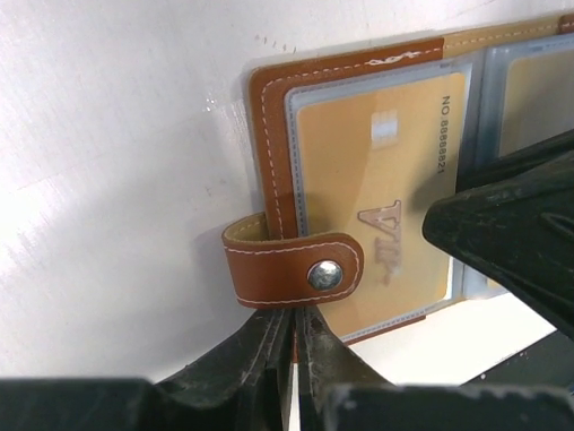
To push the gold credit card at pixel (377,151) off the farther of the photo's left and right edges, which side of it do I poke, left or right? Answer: right
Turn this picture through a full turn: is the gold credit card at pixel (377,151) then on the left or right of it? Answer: right
